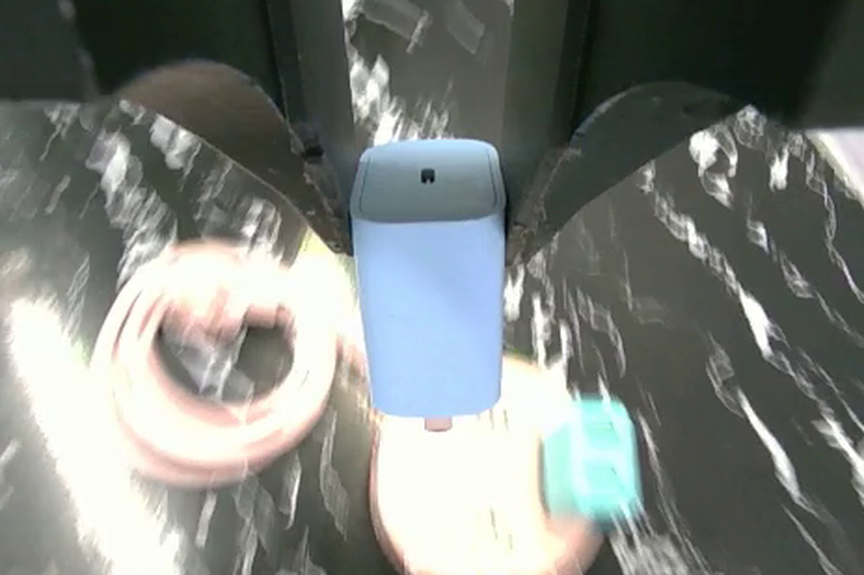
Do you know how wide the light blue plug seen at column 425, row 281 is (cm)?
2.5 cm

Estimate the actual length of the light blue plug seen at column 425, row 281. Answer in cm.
5.4 cm

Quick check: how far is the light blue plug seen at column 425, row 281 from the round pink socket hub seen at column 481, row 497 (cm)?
19.7 cm

